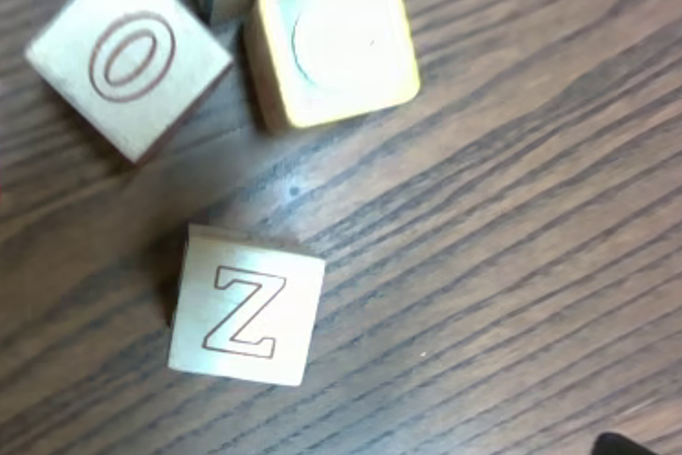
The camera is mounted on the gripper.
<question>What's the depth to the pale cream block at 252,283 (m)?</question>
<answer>0.128 m</answer>
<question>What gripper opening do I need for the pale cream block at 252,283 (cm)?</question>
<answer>3.0 cm</answer>
